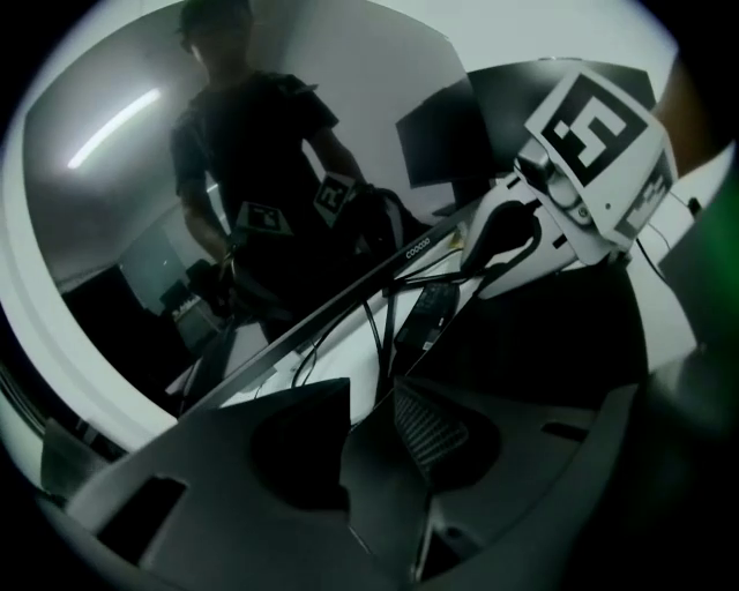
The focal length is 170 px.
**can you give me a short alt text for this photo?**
a fisheye view of a dark, glossy monitor reflecting a standing person, with black cables and a gripper with printed markers nearby.

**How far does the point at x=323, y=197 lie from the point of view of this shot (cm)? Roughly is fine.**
13

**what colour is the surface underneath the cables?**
white

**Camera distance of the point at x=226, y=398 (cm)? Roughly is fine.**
11

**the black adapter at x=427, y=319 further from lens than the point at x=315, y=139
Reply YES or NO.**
YES

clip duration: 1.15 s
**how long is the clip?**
1.15 s

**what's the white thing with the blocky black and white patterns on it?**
it's a marker mount with square printed tags, like the ones used for tracking.

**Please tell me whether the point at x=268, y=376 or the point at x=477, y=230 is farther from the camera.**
point at x=268, y=376

